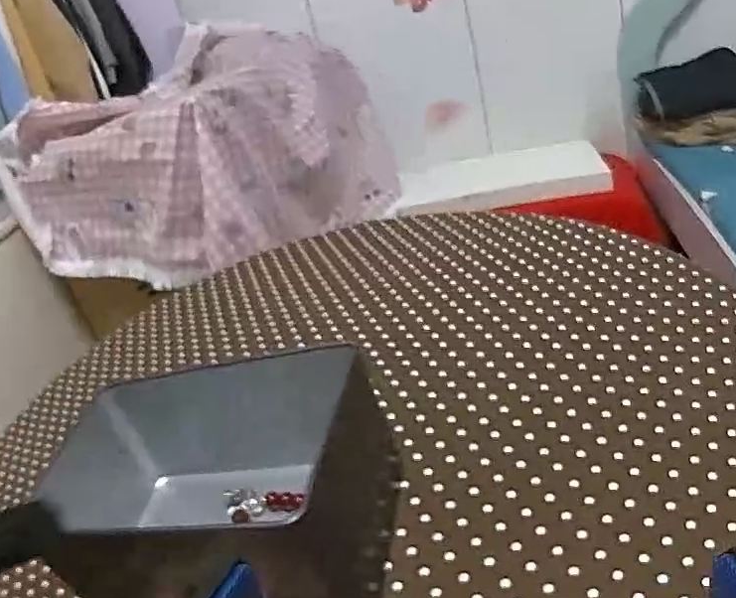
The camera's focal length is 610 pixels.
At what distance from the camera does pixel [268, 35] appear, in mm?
1391 millimetres
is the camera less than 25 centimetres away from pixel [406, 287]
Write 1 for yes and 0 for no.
0
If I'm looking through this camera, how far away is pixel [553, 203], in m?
1.372 metres
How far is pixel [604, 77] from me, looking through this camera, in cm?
151.0 centimetres
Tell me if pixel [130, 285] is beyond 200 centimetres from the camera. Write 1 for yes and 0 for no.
0
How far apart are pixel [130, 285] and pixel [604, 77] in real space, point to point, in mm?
1274 millimetres
